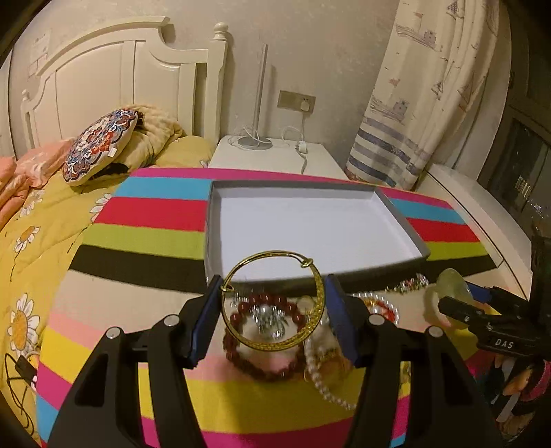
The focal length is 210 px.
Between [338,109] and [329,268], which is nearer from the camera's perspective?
[329,268]

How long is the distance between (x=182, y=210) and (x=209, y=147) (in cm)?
65.2

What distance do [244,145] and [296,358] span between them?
0.839m

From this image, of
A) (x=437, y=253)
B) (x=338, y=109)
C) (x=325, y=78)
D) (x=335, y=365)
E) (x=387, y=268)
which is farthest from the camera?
(x=338, y=109)

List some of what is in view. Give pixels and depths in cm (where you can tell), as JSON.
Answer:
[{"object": "box", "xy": [406, 227], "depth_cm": 28.5}, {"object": "dark red bead bracelet", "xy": [268, 375]}, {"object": "gold bangle", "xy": [275, 303]}, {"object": "pearl strand", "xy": [317, 376]}]

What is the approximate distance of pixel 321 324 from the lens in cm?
17.7

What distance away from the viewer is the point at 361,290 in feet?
0.722

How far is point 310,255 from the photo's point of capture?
251mm

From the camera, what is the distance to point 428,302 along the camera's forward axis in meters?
0.213

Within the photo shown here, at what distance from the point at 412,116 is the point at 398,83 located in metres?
0.137

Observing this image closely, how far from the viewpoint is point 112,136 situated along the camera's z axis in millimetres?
498

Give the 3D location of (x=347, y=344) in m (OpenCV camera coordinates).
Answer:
(0.028, 0.046, 0.070)

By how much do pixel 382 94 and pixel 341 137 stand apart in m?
0.394

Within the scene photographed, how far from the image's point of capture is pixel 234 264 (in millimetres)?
224

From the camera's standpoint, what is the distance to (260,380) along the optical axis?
0.462 feet

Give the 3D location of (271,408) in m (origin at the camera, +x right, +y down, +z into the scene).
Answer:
(-0.002, 0.145, 0.123)

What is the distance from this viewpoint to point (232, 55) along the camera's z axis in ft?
2.303

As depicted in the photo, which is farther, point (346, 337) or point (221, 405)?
point (221, 405)
